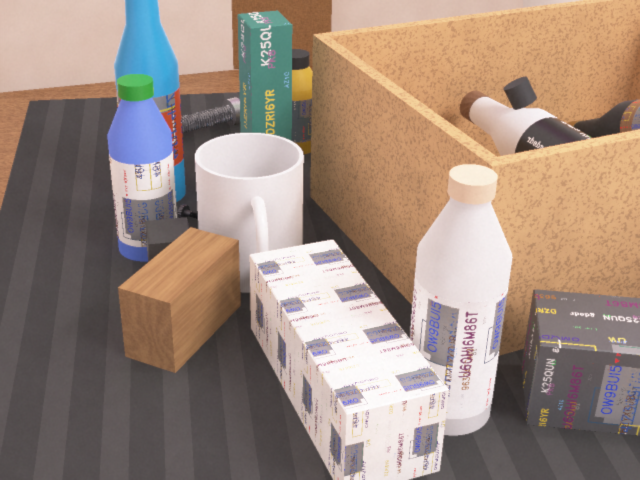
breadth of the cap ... 2 centimetres
